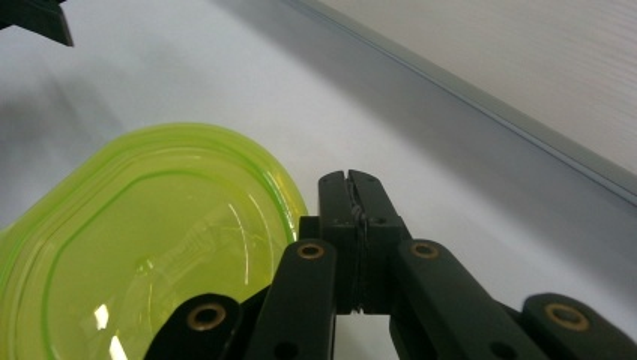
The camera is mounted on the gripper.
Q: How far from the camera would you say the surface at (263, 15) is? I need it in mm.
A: 253 millimeters
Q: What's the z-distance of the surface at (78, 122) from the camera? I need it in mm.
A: 227 millimeters
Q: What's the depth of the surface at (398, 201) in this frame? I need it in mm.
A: 161 millimeters
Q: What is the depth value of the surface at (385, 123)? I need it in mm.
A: 185 millimeters
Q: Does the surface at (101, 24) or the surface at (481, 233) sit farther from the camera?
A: The surface at (101, 24)
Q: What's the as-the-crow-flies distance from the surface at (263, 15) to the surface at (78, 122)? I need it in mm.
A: 155 millimeters
